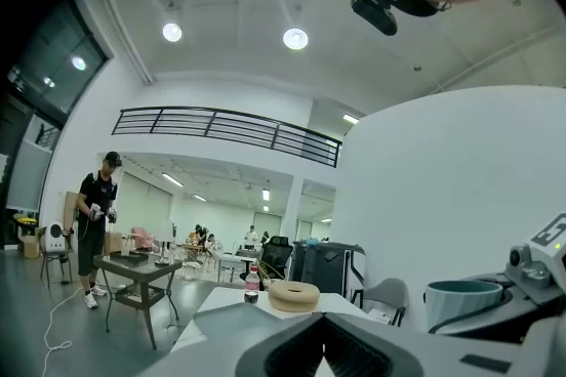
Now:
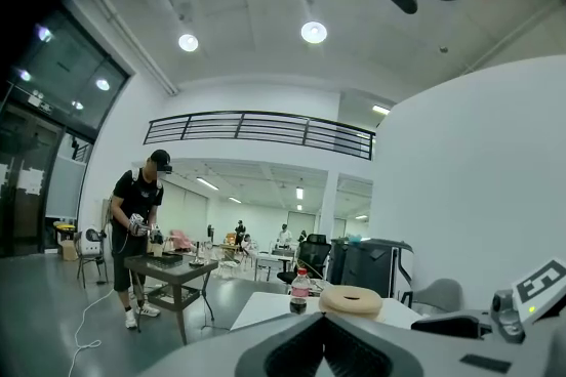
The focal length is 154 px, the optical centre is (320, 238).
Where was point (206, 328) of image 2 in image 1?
[171, 327]
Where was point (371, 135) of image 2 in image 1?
[338, 144]
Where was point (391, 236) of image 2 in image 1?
[346, 239]
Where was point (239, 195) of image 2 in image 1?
[204, 193]
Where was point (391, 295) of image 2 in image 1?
[344, 292]
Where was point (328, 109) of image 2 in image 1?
[300, 114]
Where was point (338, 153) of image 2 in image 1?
[305, 158]
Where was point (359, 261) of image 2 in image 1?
[315, 262]
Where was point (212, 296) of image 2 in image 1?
[176, 296]
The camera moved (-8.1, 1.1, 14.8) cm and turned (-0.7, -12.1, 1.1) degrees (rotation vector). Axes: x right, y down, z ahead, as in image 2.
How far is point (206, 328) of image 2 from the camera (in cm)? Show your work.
Match in image 1: (171, 327)
Lens distortion: too large to triangulate
Depth by eye ≈ 120.1 cm
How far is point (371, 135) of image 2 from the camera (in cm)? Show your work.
Match in image 1: (338, 144)
Lens distortion: too large to triangulate
Depth by eye ≈ 311.2 cm
